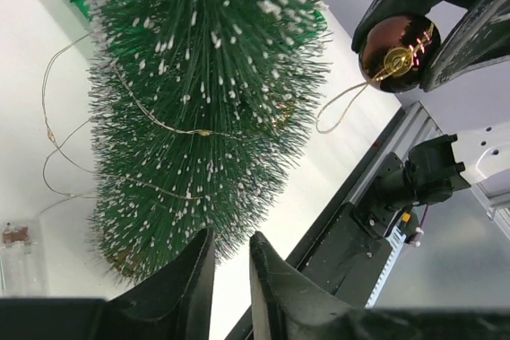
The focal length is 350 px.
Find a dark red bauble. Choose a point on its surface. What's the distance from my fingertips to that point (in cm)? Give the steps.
Where the fingertips would meet: at (229, 240), depth ≈ 14.9 cm
Dark red bauble: at (399, 47), depth ≈ 15.5 cm
Forward = object depth - fingertip depth = 15.5 - 14.9 = 0.6 cm
Right of the fingertips ≈ 7.6 cm
Down from the fingertips ≈ -8.5 cm
Total distance = sqrt(forward^2 + right^2 + down^2) = sqrt(0.6^2 + 7.6^2 + (-8.5)^2) = 11.4 cm
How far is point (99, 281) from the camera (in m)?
0.36
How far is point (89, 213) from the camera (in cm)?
37.6
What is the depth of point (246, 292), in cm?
44.1
